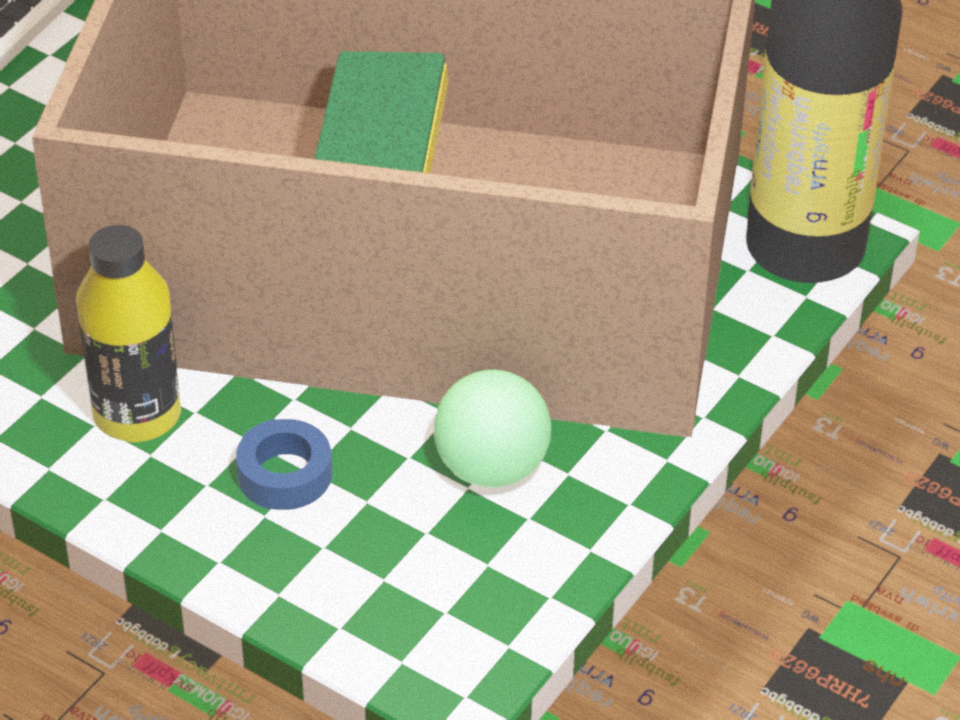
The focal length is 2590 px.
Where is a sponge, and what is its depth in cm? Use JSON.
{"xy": [384, 110], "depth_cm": 158.0}
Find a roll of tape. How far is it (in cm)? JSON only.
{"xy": [286, 484], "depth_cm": 146.0}
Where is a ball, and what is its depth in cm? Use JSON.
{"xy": [492, 428], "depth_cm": 143.8}
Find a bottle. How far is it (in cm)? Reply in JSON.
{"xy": [127, 339], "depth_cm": 144.9}
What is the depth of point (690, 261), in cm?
141.6
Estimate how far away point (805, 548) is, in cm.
239.7
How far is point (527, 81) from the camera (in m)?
1.670
